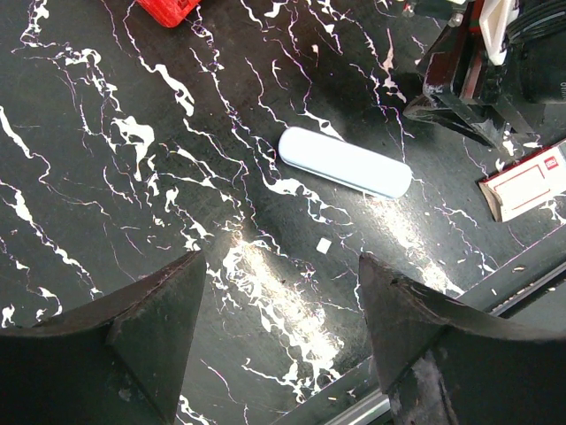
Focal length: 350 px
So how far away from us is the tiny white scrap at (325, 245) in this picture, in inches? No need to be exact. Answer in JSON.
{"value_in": 12}
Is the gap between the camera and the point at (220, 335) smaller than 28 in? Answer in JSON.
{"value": true}
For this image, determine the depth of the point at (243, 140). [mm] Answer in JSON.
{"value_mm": 305}
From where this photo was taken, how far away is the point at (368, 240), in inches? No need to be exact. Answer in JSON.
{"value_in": 12}
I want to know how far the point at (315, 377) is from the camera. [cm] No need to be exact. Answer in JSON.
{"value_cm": 32}
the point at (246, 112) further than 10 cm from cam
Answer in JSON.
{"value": true}
